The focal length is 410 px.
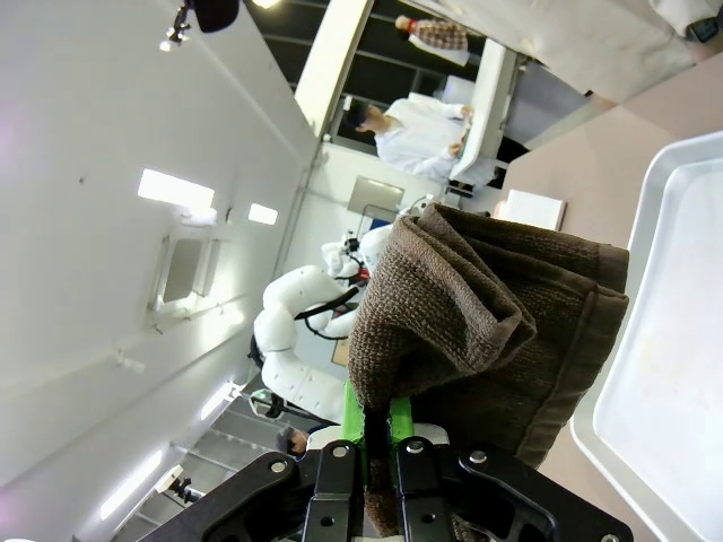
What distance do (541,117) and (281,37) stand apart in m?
3.932

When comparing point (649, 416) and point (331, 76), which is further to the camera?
point (331, 76)

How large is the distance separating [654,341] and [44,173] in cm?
208.5

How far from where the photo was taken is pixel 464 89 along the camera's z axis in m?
3.946

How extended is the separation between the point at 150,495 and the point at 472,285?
12.288ft

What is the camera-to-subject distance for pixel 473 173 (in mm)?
2044

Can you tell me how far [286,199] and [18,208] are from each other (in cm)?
405.4

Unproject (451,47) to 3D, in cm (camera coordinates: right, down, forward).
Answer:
(101.4, -261.3, 410.8)

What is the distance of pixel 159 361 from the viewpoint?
299.9 centimetres

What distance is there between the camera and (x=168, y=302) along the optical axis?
2940 millimetres

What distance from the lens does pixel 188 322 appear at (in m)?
3.358

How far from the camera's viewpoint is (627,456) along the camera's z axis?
33.3 centimetres

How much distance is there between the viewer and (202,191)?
302.7cm

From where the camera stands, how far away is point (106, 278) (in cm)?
211.0

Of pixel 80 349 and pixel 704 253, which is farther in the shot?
pixel 80 349

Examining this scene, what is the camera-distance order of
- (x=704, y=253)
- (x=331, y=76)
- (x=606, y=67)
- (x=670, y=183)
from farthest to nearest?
(x=331, y=76), (x=606, y=67), (x=670, y=183), (x=704, y=253)

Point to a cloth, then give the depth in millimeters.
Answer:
[476,295], 110 millimeters

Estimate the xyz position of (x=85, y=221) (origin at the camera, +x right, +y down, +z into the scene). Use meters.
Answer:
(-1.432, -0.295, 1.797)
